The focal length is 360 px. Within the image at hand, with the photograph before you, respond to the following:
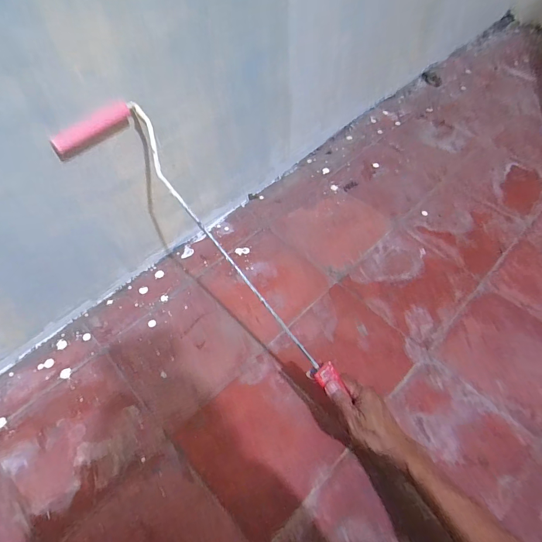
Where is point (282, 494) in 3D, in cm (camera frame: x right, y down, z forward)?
(1.7, 32.5, 52.1)

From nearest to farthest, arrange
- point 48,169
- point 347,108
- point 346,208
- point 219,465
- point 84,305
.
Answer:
1. point 48,169
2. point 219,465
3. point 84,305
4. point 346,208
5. point 347,108

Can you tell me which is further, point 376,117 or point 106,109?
point 376,117

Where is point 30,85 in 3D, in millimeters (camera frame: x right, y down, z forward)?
(-274, -212, 409)

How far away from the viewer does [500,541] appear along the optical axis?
0.353 metres

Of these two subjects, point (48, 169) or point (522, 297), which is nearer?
point (48, 169)

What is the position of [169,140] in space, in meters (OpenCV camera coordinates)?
(-0.168, -0.216, 0.594)

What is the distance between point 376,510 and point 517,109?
3.958 ft

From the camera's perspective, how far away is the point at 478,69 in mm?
1247

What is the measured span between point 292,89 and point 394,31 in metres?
0.390

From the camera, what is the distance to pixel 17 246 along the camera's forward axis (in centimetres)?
51.7

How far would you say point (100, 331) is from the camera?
659mm

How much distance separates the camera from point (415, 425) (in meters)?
0.564

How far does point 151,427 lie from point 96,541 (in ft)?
0.502

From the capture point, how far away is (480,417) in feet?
1.857

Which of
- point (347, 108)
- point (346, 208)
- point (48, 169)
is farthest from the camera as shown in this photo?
point (347, 108)

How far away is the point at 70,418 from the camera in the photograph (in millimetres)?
578

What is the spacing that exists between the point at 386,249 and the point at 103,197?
1.794 ft

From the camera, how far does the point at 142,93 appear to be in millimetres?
511

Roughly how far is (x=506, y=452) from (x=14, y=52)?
819 millimetres

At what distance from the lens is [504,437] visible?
21.72 inches

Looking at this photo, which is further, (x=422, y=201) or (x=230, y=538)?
(x=422, y=201)

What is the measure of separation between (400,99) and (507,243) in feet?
1.892
